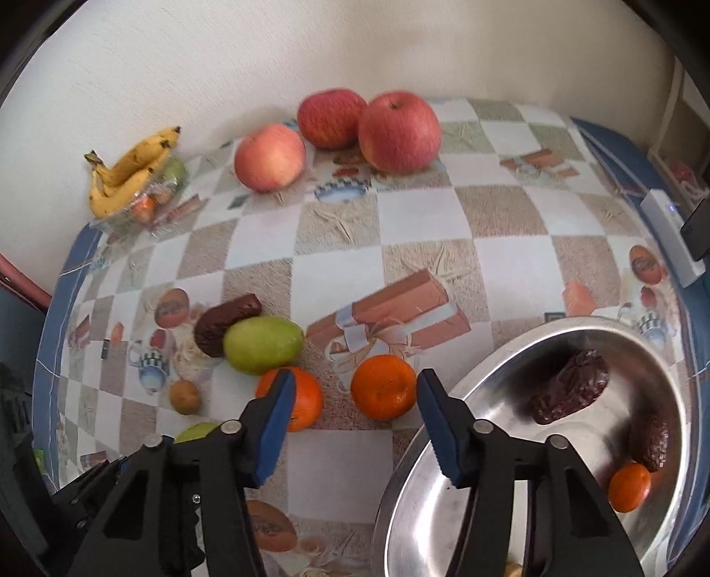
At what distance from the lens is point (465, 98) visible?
26.8 centimetres

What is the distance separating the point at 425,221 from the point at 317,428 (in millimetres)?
165

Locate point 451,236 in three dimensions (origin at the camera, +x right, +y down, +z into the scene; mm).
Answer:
(71, -50, 184)

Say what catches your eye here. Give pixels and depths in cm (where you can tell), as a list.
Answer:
- white power strip (670,235)
- steel bowl (444,488): 12.6 cm
- white wall (222,67)

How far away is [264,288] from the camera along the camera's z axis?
200 millimetres

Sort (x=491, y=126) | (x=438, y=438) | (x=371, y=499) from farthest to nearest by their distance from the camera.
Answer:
(x=491, y=126)
(x=371, y=499)
(x=438, y=438)

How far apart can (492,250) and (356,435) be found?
0.504ft

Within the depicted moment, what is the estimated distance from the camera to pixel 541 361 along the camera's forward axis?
0.127 meters

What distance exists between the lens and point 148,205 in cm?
28.6

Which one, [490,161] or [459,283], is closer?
[459,283]

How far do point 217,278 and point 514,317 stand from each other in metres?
0.235

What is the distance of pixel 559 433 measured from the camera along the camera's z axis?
122mm

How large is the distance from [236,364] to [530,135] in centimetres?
37.7

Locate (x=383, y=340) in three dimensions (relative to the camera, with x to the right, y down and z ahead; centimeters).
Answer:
(1.9, 2.2, 17.0)

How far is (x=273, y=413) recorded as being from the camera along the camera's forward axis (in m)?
0.087

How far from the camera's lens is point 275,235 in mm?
219

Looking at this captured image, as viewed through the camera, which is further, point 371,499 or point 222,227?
point 222,227

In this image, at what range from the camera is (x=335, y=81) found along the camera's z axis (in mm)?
271
